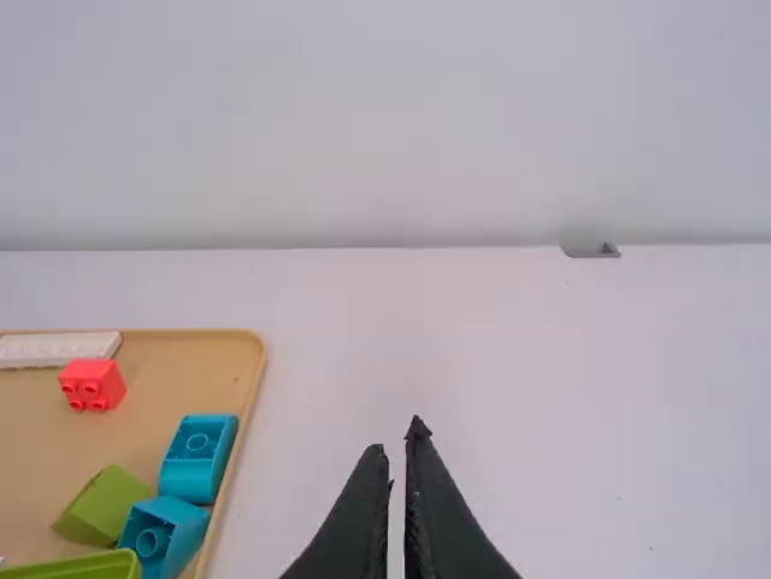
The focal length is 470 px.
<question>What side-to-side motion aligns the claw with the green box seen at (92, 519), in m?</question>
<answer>The side-to-side move that centers the gripper on the green box seen at (92, 519) is 0.166 m to the left.</answer>
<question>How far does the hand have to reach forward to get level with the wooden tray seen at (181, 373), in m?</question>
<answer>Measured along the approach axis, the fingertips are short of the wooden tray seen at (181, 373) by 0.245 m.</answer>
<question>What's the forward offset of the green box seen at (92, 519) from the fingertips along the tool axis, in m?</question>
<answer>Counting only the direction the gripper points, the green box seen at (92, 519) is ahead of the jaw tips by 0.103 m.</answer>
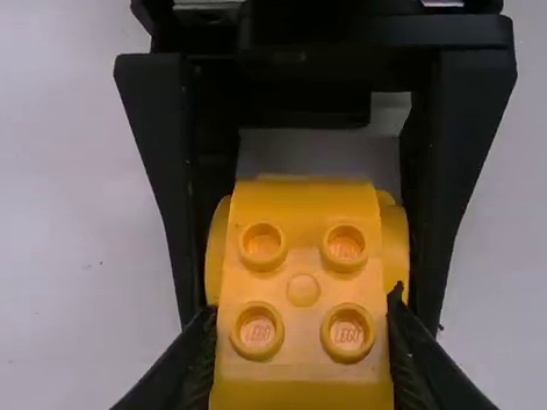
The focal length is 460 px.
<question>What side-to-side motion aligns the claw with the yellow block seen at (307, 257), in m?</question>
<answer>The side-to-side move that centers the gripper on the yellow block seen at (307, 257) is 0.001 m to the right.</answer>
